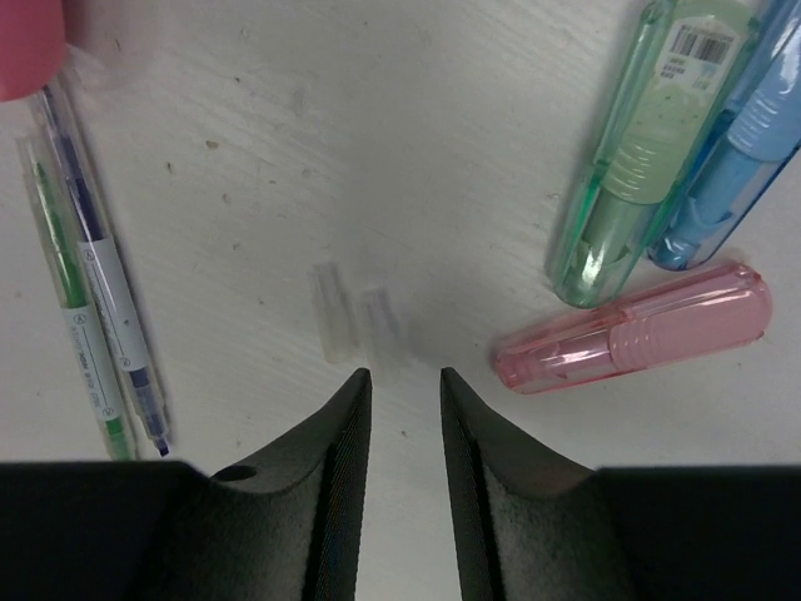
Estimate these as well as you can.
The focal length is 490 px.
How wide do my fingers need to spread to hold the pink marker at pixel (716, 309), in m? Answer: Approximately 0.024 meters
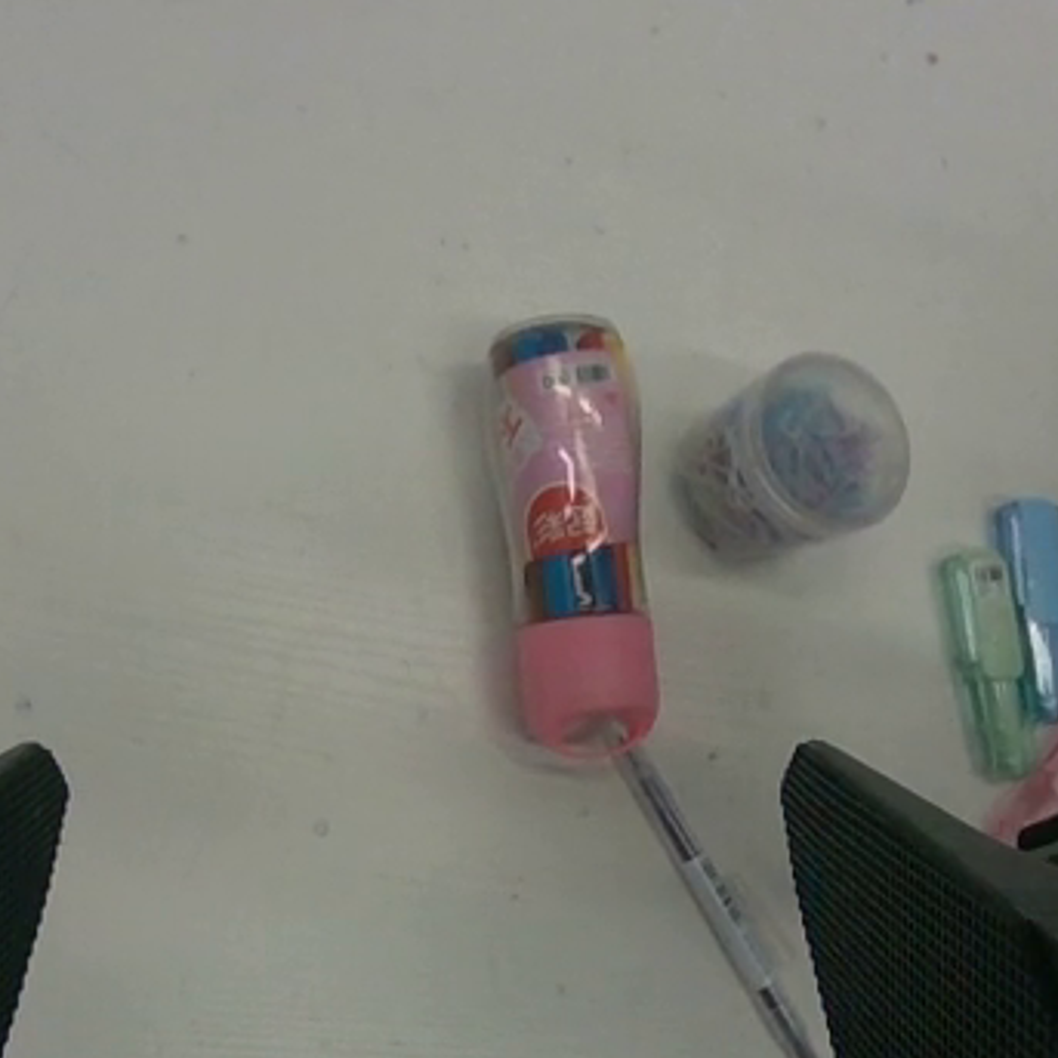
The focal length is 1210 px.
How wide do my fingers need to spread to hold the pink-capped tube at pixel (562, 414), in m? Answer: Approximately 0.040 meters
